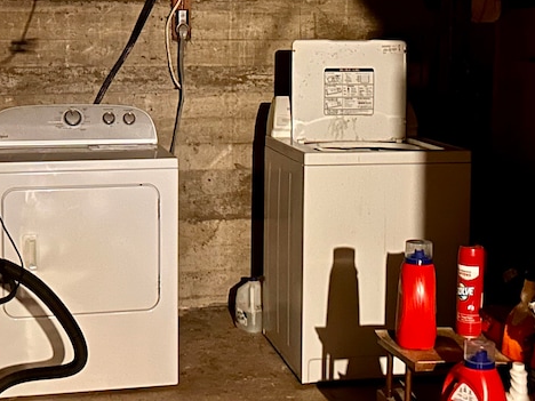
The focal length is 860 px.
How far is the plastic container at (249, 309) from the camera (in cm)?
384.8
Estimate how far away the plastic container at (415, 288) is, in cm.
265.0
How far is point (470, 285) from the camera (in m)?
2.69
